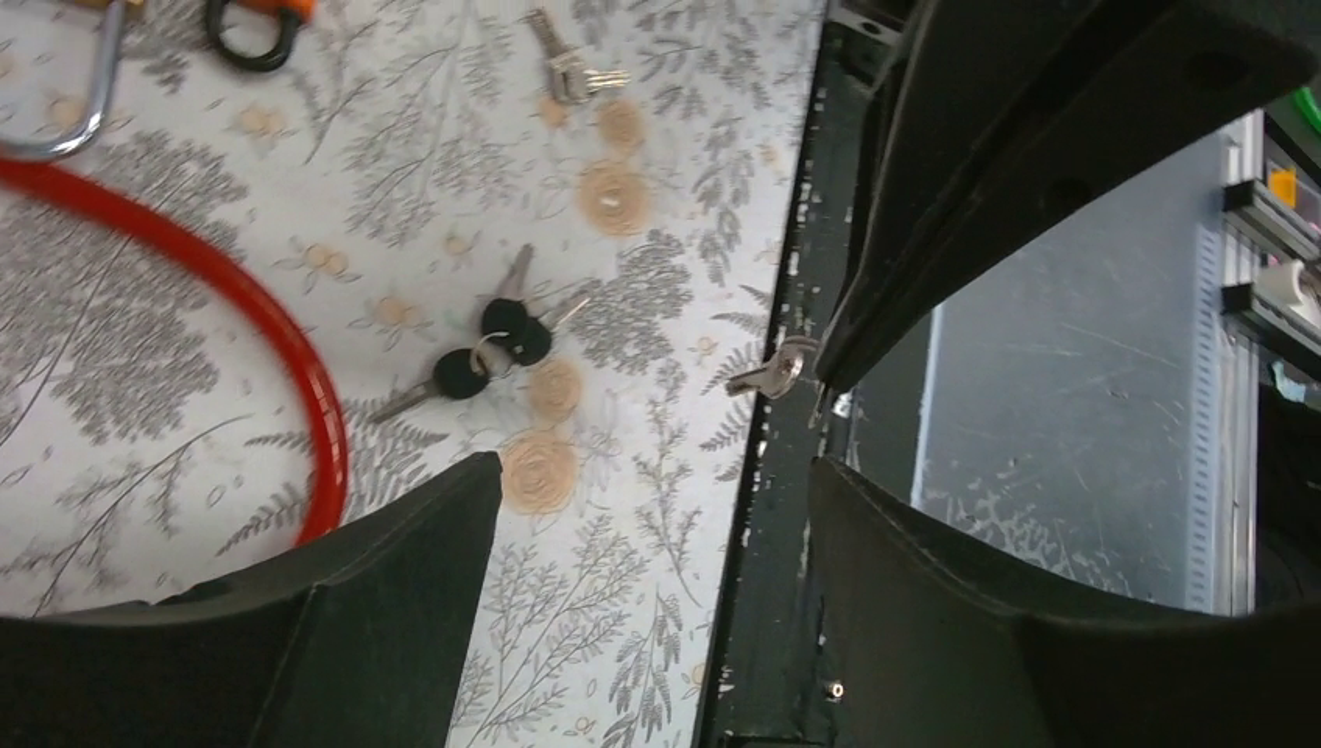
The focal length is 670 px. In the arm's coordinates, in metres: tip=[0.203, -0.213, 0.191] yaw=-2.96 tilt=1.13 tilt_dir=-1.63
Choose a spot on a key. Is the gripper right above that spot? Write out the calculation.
Key: at (460, 373)
Going straight down, the gripper lands at: (479, 490)
Gap right in the picture ≈ -0.014 m
Gap up in the picture ≈ 0.051 m
Picture right, in the arm's axes = (cos(yaw), sin(yaw)) = (cos(-2.96), sin(-2.96)) = (-0.984, -0.181)
Picture up, in the arm's axes = (-sin(yaw), cos(yaw)) = (0.181, -0.984)
Move = gap right * picture right + gap up * picture up = -0.014 * (-0.984, -0.181) + 0.051 * (0.181, -0.984) = (0.023, -0.048) m
New position = tip + move = (0.203, -0.213) + (0.023, -0.048) = (0.226, -0.261) m
Distance to move = sqrt(0.023^2 + (-0.048)^2) = 0.053 m
Lined up (within 0.02 m)? 0.053 >= 0.02, so no
